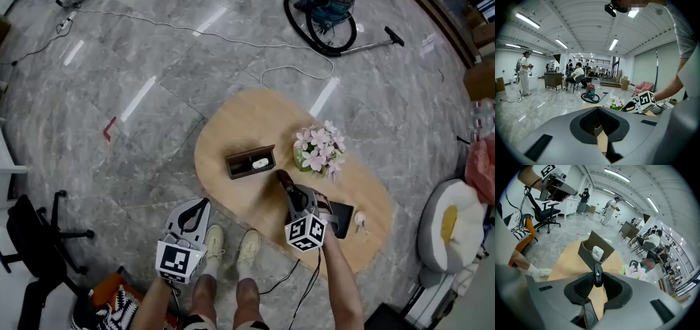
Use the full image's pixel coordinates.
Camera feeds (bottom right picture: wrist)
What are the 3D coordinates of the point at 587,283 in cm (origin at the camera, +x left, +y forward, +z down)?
(1.9, 7.6, 6.5)

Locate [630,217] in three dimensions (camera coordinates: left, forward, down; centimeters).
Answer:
(-398.1, 467.3, -366.4)

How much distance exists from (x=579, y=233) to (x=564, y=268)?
3.808 ft

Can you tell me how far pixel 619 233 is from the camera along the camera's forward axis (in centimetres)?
249.3

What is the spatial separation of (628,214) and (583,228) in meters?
6.06

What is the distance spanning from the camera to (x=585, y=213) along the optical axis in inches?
123.37

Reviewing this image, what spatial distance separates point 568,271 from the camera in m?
0.22

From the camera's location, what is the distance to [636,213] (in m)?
4.21

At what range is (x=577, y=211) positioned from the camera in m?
2.75

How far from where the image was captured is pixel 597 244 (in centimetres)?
25.7

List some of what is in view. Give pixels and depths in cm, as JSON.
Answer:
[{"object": "box", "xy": [588, 252], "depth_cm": 24.8}, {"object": "remote", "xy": [597, 271], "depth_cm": 10.1}]

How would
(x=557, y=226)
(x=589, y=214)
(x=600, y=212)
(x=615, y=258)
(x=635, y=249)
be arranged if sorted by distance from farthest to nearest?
(x=600, y=212), (x=589, y=214), (x=635, y=249), (x=557, y=226), (x=615, y=258)

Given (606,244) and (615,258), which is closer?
(606,244)

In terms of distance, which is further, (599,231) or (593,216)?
(593,216)

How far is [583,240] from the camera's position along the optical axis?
42.7 centimetres

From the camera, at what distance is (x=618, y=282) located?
0.06 m

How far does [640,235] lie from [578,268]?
5377 millimetres

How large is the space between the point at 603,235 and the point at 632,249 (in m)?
1.37
